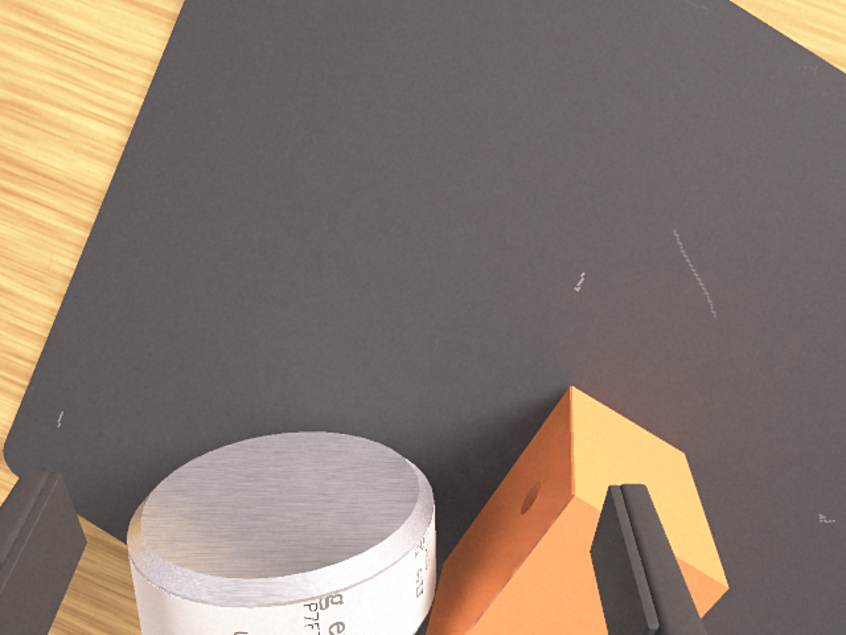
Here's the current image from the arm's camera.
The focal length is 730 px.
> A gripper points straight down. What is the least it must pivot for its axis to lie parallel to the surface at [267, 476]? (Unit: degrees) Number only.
0
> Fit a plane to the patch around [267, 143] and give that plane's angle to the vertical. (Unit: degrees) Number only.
90
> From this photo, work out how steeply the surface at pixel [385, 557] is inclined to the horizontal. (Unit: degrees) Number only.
67
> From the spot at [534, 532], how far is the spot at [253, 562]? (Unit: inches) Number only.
2.7
